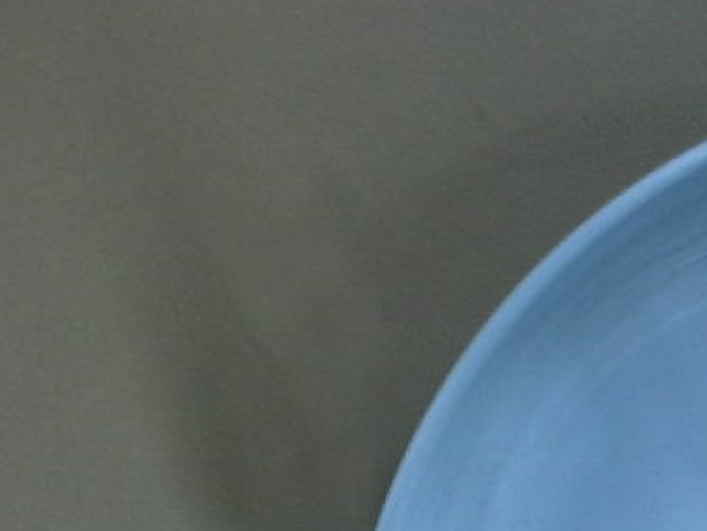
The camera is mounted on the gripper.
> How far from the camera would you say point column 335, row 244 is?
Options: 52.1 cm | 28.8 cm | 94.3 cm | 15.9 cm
15.9 cm
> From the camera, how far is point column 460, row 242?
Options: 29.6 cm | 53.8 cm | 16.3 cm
16.3 cm
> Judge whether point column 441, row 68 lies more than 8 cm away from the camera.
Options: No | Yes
Yes
